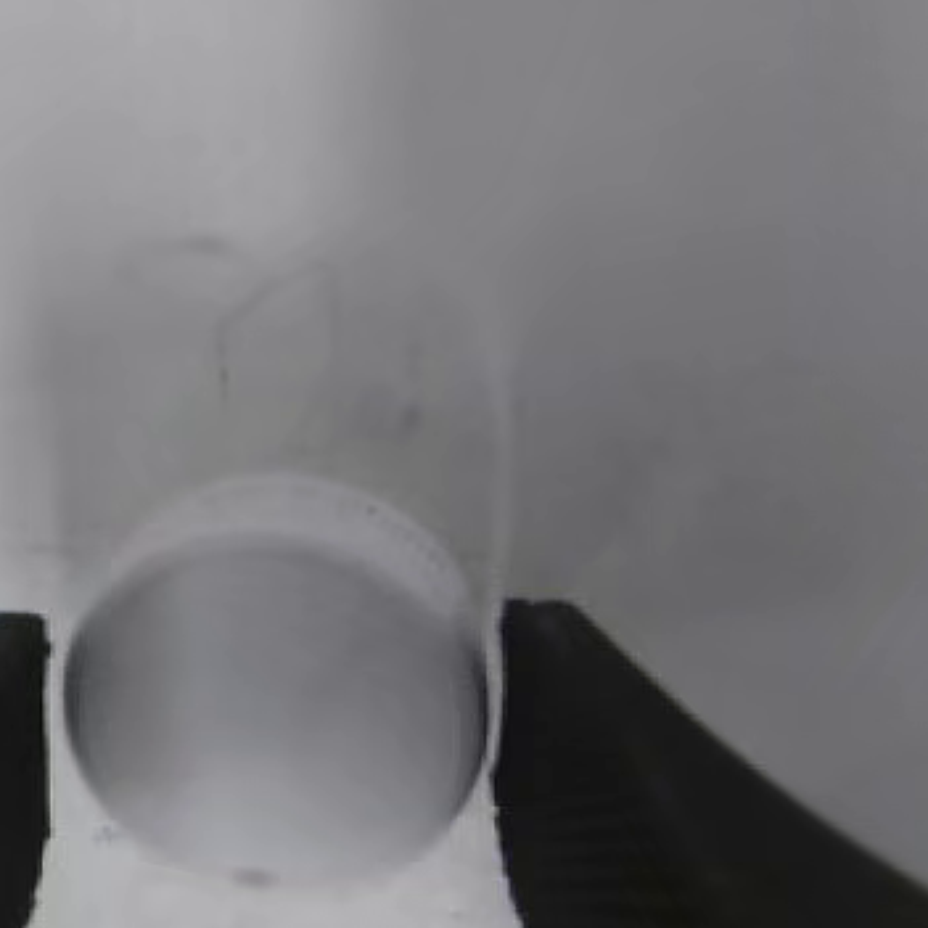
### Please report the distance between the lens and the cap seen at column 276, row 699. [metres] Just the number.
0.113

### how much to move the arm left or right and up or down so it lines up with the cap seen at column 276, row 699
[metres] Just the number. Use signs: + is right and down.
[0.000, -0.006]

